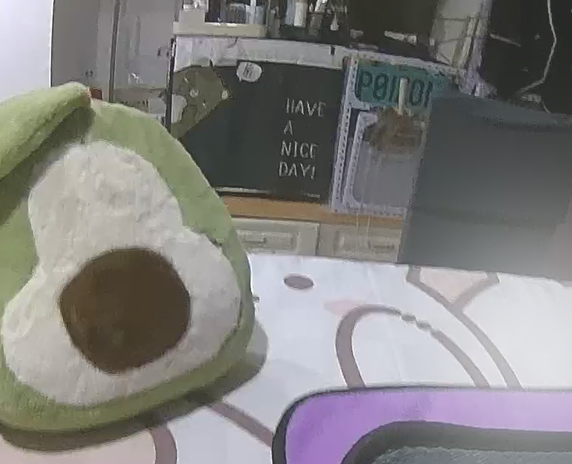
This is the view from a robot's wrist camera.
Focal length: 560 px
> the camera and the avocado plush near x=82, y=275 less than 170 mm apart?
No.
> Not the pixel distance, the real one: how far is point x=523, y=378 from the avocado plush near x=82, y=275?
297 mm.
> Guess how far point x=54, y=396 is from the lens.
246 mm.
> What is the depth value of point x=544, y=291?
495 mm.
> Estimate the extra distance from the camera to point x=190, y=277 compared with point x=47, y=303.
42 mm.
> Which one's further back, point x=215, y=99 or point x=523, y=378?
Point x=215, y=99.
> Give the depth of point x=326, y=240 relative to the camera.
2063 mm.
